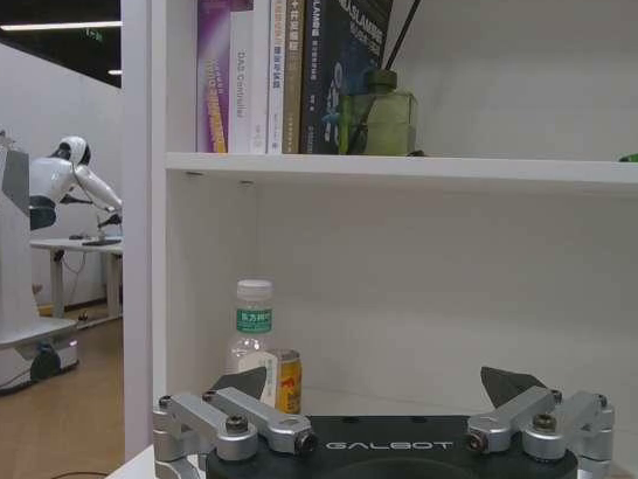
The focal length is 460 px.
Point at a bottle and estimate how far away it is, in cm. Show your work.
Pixel: (379, 118)
Opposite edges: (340, 112), (416, 112)
Span in the image = 416 - 340 = 76 px
Real span ≈ 9.4 cm
Distance = focal length · real span / span in the image = 460 · 9.4 / 76 = 56.9 cm
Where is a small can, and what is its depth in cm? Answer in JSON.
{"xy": [291, 368], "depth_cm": 61.2}
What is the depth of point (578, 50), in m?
0.611
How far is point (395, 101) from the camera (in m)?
0.548
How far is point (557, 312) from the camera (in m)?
0.653
